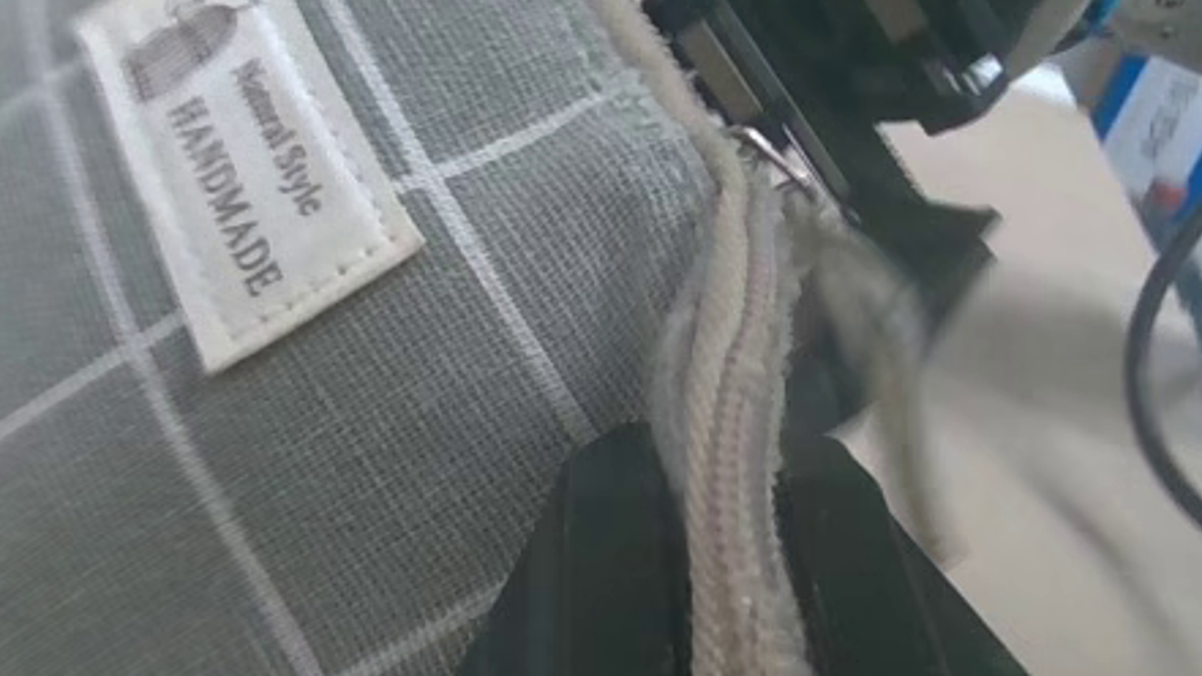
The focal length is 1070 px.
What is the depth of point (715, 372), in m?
0.077
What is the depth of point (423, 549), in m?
0.095
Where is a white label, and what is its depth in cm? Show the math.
Pixel: (246, 143)
Endpoints: (138, 189), (336, 85)
Size in pixels = √((336 − 138)² + (189 − 85)²) = 224 px
Physical size ≈ 2.4 cm
Depth = focal length × physical size / size in pixels = 1070 × 2.4 / 224 = 11.5 cm
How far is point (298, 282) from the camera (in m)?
0.106
